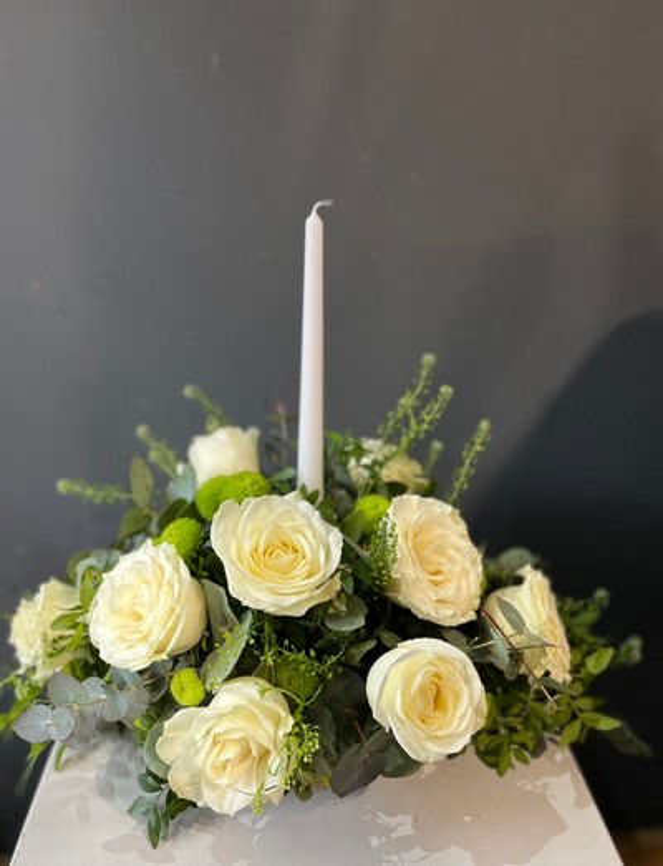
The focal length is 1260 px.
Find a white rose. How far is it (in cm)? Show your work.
Location: (229, 747)
Endpoints: (178, 795), (282, 695)
Size in pixels = √((282 − 178)² + (795 − 695)²) = 144 px
Physical size ≈ 9.9 cm
Distance from the camera = focal length × physical size / size in pixels = 1260 × 9.9 / 144 = 86.6 cm
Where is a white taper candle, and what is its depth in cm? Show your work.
Location: (314, 357)
Endpoints: (310, 490), (320, 201)
Size in pixels = √((320 − 310)² + (490 − 201)²) = 289 px
Physical size ≈ 21.9 cm
Distance from the camera = focal length × physical size / size in pixels = 1260 × 21.9 / 289 = 95.5 cm
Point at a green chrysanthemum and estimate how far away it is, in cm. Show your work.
Location: (229, 491)
Endpoints: (196, 501), (266, 478)
Size in pixels = √((266 − 196)² + (501 − 478)²) = 74 px
Physical size ≈ 5.6 cm
Distance from the camera = focal length × physical size / size in pixels = 1260 × 5.6 / 74 = 95.4 cm
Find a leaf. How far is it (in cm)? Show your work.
Location: (226, 654)
Endpoints: (206, 687), (252, 614)
Size in pixels = √((252 − 206)² + (687 − 614)²) = 86 px
Physical size ≈ 6.0 cm
Distance from the camera = focal length × physical size / size in pixels = 1260 × 6.0 / 86 = 87.9 cm
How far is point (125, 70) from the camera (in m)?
1.15
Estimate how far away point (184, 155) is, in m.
1.18
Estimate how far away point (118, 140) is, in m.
1.17
